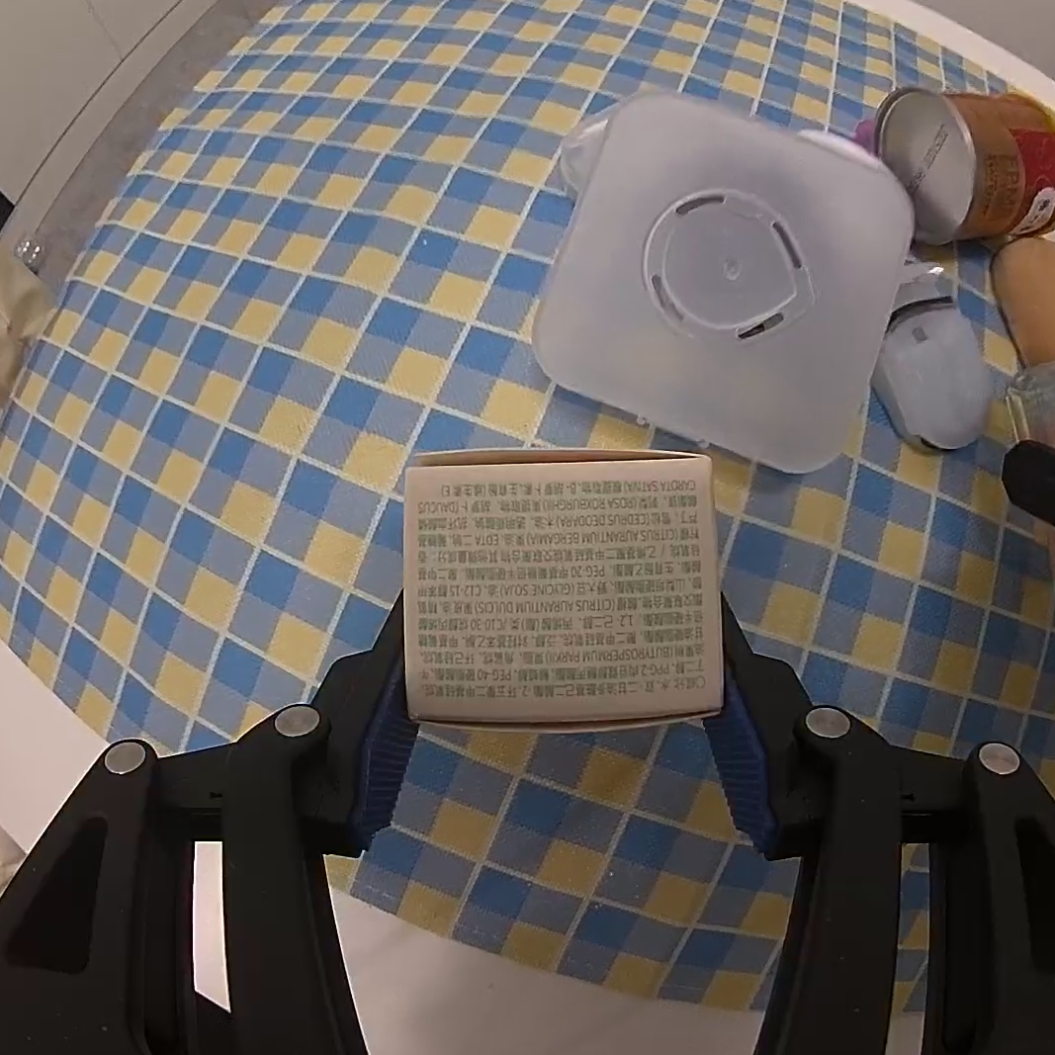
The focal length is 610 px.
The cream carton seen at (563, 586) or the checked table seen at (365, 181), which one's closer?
the cream carton
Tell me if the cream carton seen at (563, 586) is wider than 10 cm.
no
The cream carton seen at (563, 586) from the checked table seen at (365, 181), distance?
about 6.3 in
